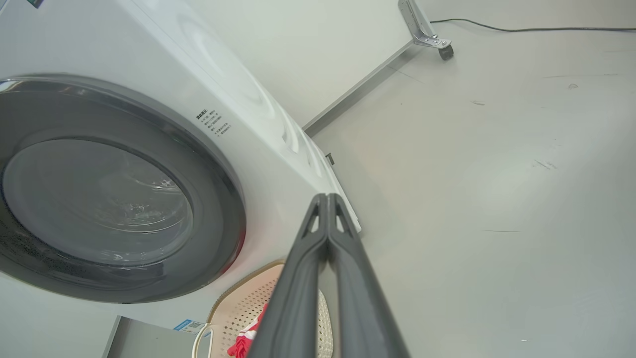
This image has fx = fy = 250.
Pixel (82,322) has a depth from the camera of 105.1cm.
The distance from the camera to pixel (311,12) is 81.2cm.
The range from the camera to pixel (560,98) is 51.7cm.
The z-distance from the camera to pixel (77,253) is 48.0cm.
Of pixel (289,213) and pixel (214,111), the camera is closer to pixel (214,111).
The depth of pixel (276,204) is 50.9cm.
